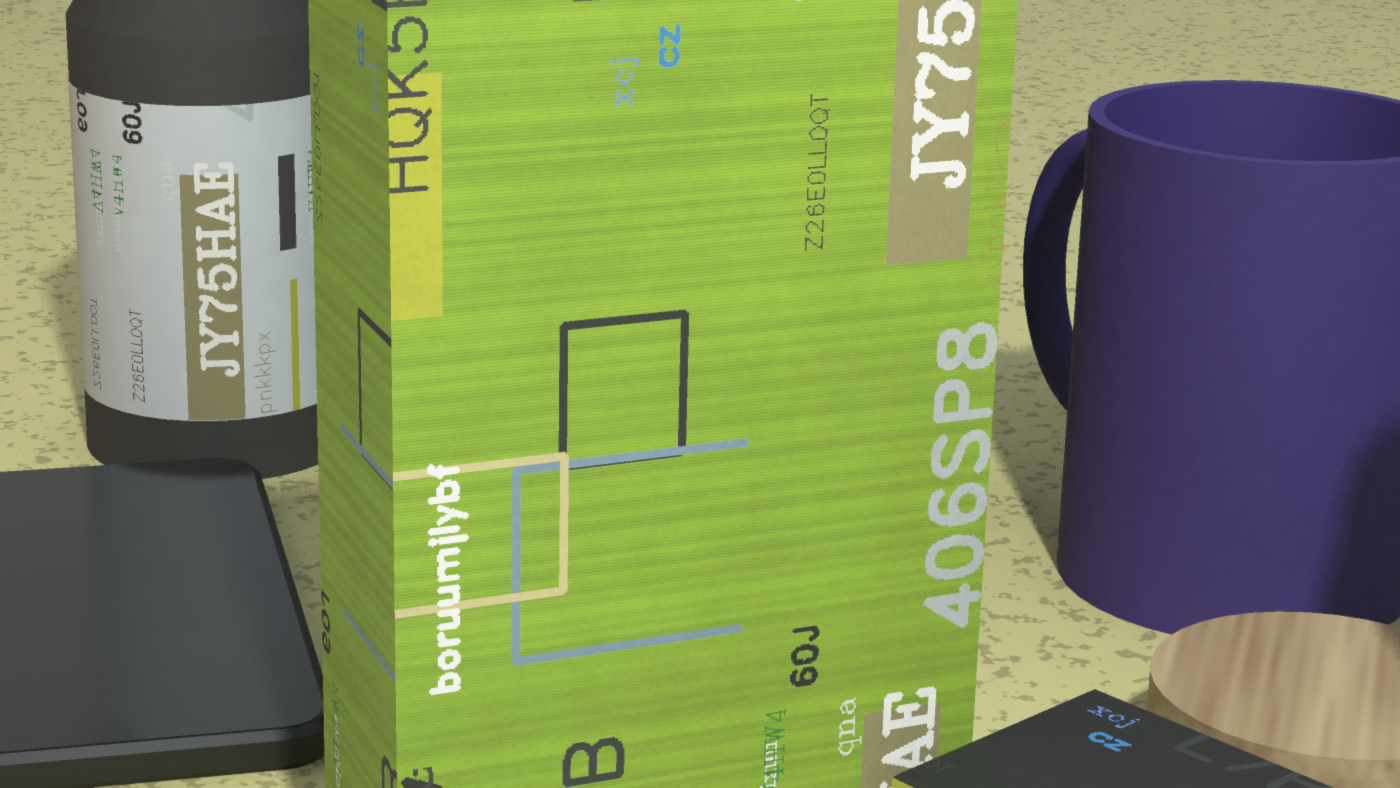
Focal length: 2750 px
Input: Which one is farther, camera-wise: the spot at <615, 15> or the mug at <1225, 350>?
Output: the mug at <1225, 350>
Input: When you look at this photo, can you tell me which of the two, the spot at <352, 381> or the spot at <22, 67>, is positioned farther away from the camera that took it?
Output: the spot at <22, 67>
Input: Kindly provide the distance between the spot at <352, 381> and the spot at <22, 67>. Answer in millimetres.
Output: 684 mm
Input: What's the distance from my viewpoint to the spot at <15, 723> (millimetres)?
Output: 485 mm
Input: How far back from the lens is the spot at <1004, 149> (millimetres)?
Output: 397 mm
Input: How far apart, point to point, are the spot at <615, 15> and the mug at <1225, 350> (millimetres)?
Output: 206 mm
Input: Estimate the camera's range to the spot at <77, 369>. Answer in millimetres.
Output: 697 mm
